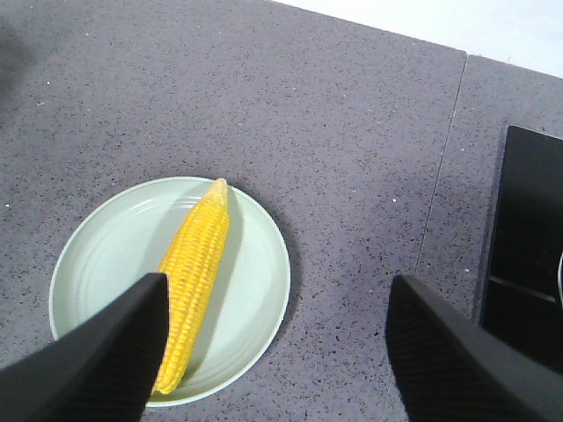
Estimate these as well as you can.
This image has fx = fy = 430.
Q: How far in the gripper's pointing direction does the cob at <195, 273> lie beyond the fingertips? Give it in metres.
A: 0.195 metres
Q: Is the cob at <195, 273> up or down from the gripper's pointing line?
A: down
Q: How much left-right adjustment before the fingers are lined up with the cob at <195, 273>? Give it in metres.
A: 0.066 metres left
